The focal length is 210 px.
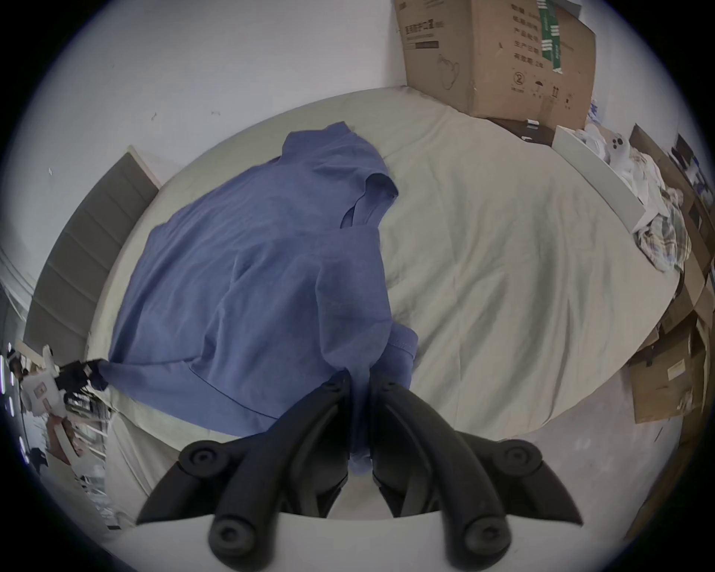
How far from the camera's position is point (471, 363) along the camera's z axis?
14.1 centimetres

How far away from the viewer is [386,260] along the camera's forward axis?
0.203 m

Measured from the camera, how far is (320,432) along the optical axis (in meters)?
0.061

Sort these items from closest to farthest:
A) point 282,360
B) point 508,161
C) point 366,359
point 366,359 < point 282,360 < point 508,161

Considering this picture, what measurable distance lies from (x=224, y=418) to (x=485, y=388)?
223 millimetres

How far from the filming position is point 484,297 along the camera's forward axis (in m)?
0.163

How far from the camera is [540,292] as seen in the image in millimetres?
152

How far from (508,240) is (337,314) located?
192 millimetres

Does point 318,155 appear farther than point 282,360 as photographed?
Yes

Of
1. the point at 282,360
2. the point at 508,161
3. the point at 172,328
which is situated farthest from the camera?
the point at 508,161

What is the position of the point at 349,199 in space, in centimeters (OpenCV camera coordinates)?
(-1.0, -10.8, 24.7)

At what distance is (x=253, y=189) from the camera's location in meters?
0.314

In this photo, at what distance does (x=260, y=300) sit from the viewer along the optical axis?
18.7cm

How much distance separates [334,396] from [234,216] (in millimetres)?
316

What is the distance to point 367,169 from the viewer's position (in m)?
0.253

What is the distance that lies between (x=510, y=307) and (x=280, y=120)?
911 millimetres

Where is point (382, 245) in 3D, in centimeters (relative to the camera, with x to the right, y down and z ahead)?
(2.6, -4.1, 21.2)

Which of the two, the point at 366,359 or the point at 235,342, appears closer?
the point at 366,359

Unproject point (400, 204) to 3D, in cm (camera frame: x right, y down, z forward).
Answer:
(5.2, -9.8, 23.8)

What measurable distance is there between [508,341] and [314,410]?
15.7 centimetres

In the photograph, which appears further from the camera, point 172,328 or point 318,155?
point 318,155

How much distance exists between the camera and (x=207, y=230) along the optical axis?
295 millimetres

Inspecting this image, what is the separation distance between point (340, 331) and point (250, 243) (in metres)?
0.175
